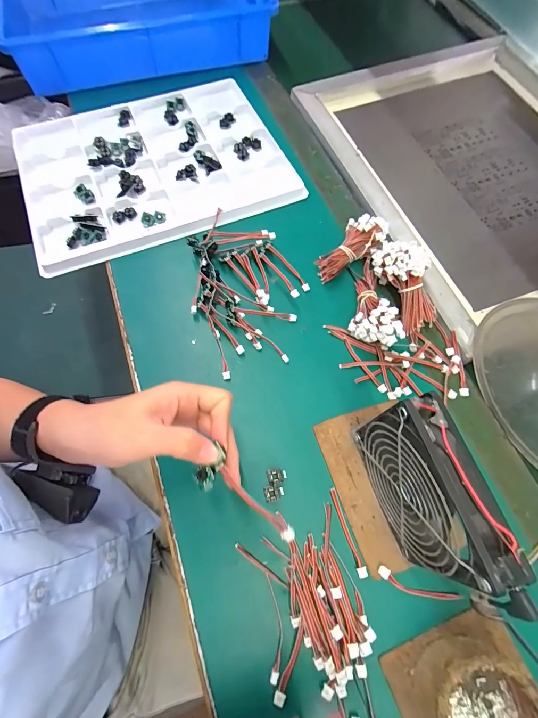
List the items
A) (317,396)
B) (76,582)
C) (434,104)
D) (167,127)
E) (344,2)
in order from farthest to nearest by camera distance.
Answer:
(344,2) → (434,104) → (167,127) → (317,396) → (76,582)

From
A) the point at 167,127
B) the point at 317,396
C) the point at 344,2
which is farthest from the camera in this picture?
the point at 344,2

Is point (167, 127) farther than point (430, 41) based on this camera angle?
No

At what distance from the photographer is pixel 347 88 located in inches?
22.22

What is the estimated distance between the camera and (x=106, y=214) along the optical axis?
16.85 inches

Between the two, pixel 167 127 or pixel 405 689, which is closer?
pixel 405 689

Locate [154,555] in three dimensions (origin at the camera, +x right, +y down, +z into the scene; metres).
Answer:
(-0.163, 0.279, 0.435)

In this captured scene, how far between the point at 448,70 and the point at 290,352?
0.628 meters

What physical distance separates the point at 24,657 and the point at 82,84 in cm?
75.2

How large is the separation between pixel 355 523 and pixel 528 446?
189 millimetres

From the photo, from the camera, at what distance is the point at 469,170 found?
506 millimetres

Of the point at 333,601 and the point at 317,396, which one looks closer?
the point at 333,601

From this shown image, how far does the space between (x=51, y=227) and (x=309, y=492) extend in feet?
1.519

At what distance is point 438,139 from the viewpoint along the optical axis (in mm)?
537

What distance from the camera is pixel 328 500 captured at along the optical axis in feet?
0.988

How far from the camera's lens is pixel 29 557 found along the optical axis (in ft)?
0.685

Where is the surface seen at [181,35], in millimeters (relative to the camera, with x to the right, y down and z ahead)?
(-137, -501, 514)

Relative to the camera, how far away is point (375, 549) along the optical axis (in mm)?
286

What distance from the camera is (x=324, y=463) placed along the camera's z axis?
31.5 cm

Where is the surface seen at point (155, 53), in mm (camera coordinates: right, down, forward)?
(-184, -488, 527)

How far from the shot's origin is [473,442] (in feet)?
1.105

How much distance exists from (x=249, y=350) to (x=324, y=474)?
0.510 feet

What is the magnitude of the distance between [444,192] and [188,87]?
1.502ft
